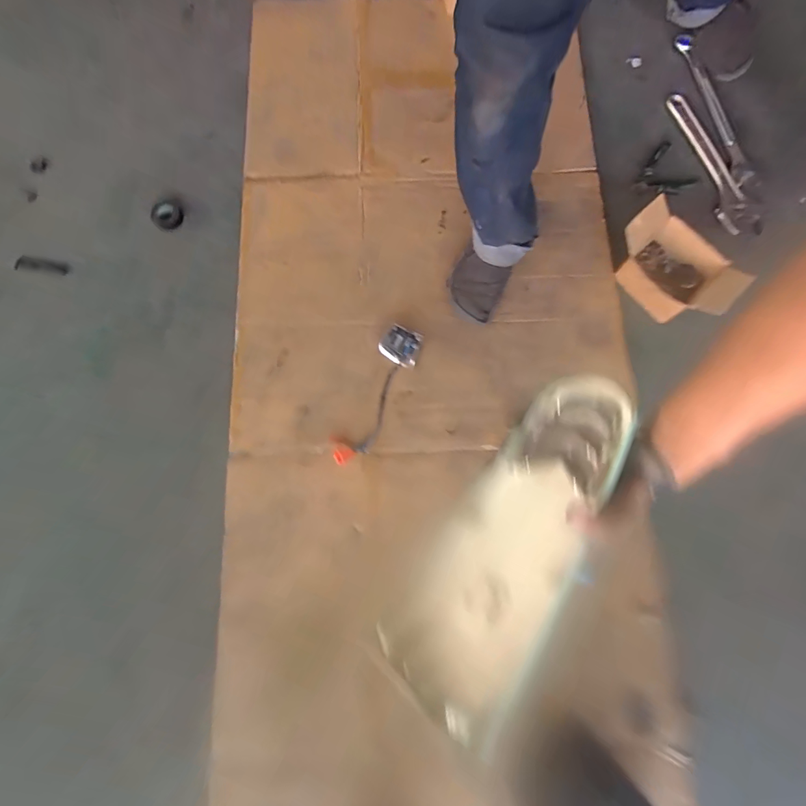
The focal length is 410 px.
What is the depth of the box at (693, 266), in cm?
75.8
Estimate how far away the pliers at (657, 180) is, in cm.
86.6
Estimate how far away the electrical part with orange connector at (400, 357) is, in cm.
72.8
